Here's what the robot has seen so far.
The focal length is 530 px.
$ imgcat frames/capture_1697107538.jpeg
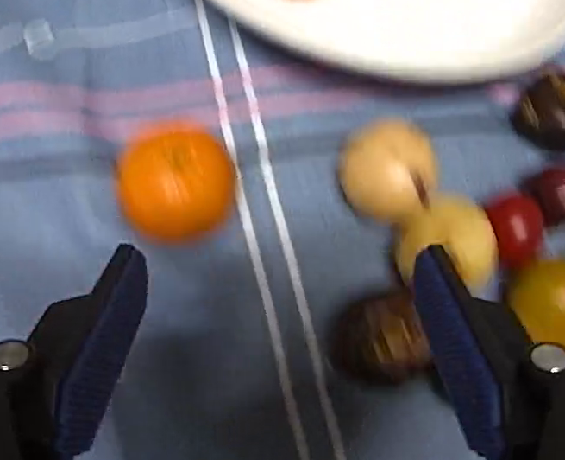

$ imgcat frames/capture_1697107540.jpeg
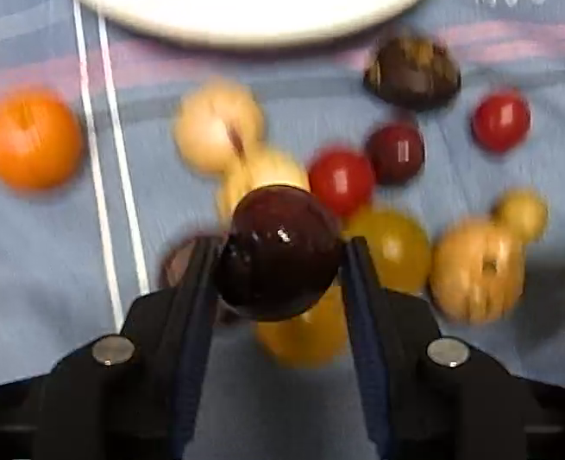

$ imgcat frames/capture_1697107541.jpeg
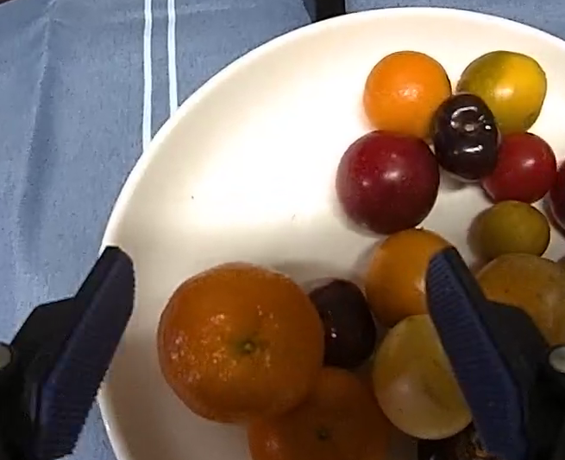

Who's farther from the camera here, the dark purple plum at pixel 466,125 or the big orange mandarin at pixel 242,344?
That's the dark purple plum.
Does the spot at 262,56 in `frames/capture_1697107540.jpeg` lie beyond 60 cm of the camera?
no
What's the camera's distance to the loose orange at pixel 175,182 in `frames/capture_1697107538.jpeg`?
Maybe 18.1 cm.
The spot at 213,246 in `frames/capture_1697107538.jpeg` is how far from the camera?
About 21.1 cm from the camera.
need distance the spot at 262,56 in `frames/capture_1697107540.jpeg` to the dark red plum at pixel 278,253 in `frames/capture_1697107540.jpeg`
Approximately 17.3 cm.
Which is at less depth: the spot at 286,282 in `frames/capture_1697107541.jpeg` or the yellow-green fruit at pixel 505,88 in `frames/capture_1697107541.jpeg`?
The spot at 286,282 in `frames/capture_1697107541.jpeg` sits closer.
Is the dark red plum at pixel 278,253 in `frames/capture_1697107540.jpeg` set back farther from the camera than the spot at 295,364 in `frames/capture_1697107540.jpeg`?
no
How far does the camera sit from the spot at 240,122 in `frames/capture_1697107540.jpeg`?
21.9 cm from the camera.
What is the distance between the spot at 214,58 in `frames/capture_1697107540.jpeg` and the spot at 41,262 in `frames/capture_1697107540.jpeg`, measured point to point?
roughly 13.0 cm
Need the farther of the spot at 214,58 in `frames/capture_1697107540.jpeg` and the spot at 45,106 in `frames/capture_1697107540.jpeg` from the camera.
The spot at 214,58 in `frames/capture_1697107540.jpeg`.
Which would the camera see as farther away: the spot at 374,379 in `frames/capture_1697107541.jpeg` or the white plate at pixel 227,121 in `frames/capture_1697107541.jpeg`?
The white plate at pixel 227,121 in `frames/capture_1697107541.jpeg` is the more distant one.
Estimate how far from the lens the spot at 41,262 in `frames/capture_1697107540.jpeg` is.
21.9 cm or so.
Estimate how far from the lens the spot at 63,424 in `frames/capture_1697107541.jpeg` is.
Estimated at 7.9 cm.
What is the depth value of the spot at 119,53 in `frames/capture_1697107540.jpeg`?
I'd say 24.8 cm.
